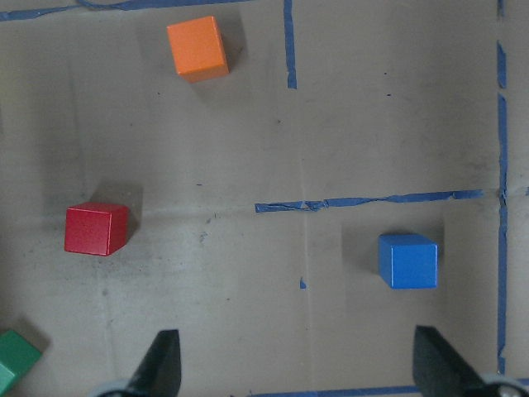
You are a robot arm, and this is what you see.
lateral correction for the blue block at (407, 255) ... right
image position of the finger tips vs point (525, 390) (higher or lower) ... higher
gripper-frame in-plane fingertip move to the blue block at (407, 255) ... 135 millimetres to the right, 30 millimetres down
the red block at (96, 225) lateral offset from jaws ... 194 millimetres to the left
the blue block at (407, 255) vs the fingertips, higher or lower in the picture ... higher
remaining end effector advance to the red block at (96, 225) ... 251 millimetres
